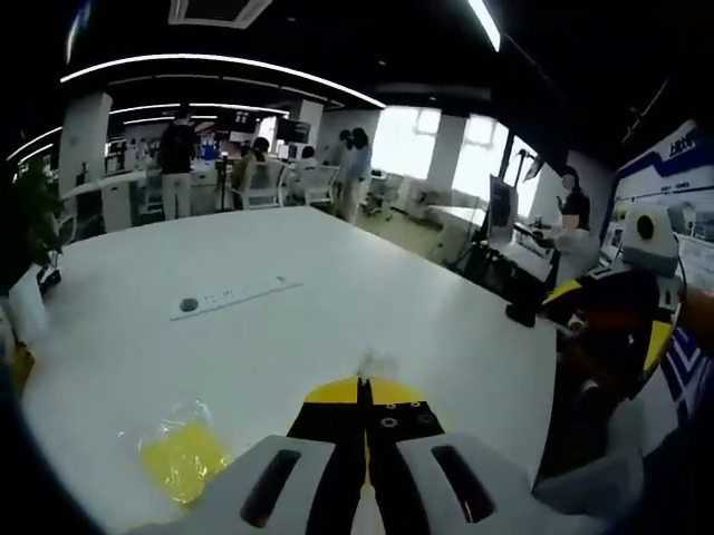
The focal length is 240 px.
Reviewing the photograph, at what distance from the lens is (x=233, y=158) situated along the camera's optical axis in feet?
8.607

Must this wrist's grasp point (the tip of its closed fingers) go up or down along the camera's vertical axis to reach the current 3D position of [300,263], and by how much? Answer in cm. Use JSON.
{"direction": "up", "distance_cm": 6.1}

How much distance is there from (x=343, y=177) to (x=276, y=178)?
133.5 cm

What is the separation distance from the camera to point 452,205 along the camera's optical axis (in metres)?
4.469

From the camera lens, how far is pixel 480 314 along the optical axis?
0.525m

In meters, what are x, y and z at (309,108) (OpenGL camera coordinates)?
(-1.473, 4.514, -5.494)

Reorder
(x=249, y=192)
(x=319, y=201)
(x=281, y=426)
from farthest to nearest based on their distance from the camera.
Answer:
(x=319, y=201)
(x=249, y=192)
(x=281, y=426)

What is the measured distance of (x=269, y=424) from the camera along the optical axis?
21.6 cm

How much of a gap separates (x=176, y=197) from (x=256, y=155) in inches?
39.94

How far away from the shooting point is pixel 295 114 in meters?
5.512

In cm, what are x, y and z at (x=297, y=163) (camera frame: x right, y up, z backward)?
(-86.4, 140.7, -288.6)

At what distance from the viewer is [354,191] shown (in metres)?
3.552

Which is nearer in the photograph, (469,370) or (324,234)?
(469,370)

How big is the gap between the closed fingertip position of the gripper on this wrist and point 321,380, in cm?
20.6

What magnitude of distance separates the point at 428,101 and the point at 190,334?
18.965 ft

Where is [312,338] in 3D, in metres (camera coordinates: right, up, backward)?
(-0.079, -0.114, -0.367)

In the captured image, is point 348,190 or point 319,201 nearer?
point 319,201

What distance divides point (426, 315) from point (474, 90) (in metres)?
4.314

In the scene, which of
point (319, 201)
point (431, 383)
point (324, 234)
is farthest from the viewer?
point (319, 201)

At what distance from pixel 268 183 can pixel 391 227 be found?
8.004ft

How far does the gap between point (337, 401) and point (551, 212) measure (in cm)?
489.3

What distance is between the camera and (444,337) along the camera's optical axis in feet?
1.405

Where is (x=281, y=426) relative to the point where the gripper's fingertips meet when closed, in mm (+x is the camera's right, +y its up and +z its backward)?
(-90, -133, -94)

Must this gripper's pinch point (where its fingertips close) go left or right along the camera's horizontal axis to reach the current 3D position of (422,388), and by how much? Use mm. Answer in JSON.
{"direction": "right", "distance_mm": 92}

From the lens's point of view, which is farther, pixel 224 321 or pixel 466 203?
pixel 466 203

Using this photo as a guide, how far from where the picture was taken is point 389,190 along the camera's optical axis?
15.710ft

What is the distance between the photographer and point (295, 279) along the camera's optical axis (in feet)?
1.703
